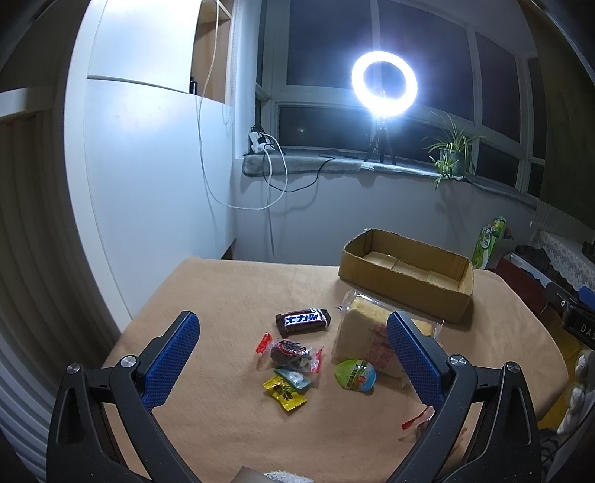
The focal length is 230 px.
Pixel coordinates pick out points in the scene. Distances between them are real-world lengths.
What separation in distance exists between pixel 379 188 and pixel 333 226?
22.9 cm

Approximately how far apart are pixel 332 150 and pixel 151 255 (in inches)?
53.08

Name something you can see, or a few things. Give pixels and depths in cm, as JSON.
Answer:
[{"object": "chocolate bar", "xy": [303, 321], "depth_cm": 31.5}, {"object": "yellow wrapped sweet", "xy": [285, 392], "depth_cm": 21.6}, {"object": "bagged sponge cake", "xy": [362, 330], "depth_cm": 23.7}, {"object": "dark wrapped sweet", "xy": [292, 352], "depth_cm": 24.7}, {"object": "round green packet", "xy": [356, 375], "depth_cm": 22.7}, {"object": "red wrapper", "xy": [416, 420], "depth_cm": 17.5}]

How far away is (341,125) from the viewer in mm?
1382

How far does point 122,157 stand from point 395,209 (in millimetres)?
853

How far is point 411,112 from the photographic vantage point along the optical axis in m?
1.248

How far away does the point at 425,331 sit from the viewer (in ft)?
0.668

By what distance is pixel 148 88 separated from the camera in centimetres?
26.9

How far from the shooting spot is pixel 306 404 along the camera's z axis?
210mm

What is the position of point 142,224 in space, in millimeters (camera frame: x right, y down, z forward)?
(-268, -40, 340)

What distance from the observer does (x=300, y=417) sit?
7.67 inches

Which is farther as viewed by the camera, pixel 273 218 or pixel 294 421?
pixel 273 218

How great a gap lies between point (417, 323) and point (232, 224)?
75.3cm

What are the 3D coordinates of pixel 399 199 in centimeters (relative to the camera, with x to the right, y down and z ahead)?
(40.1, -17.9, 79.0)

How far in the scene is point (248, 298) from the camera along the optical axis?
0.381m

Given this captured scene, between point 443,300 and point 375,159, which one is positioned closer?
point 443,300

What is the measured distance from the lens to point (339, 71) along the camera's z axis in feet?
3.879

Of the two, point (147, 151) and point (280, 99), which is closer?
point (147, 151)
